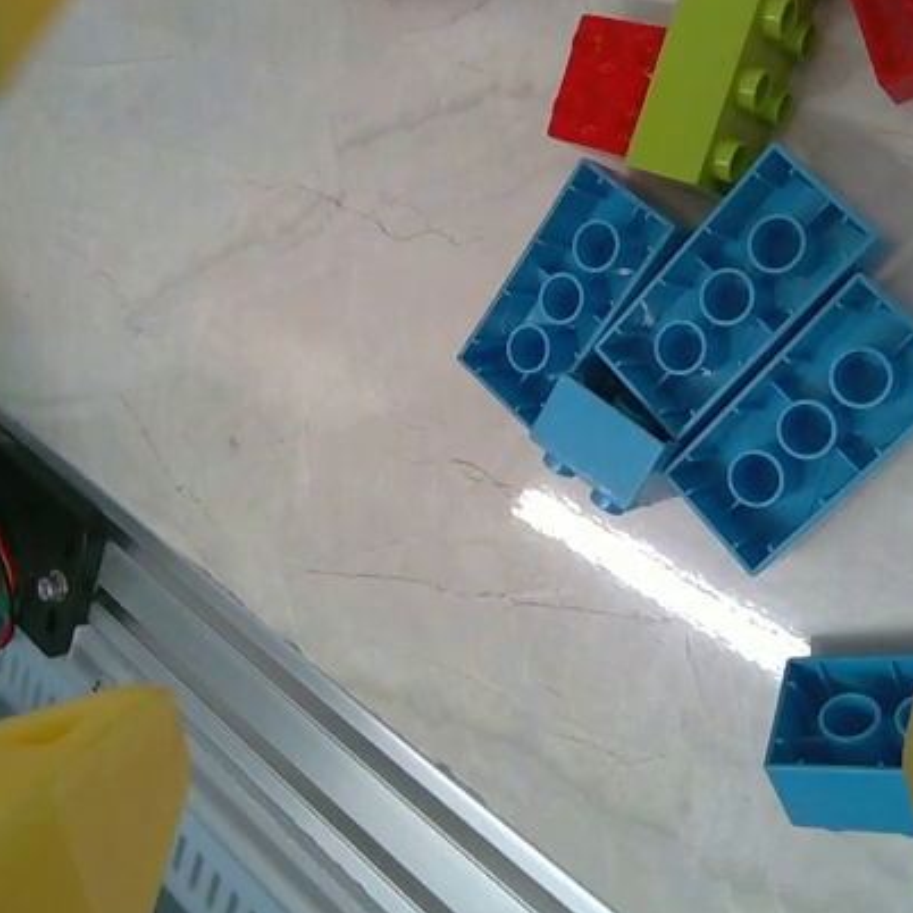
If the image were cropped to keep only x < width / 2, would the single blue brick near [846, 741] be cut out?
yes

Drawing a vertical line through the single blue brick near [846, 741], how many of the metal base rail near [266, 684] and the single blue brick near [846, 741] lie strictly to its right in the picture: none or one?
none

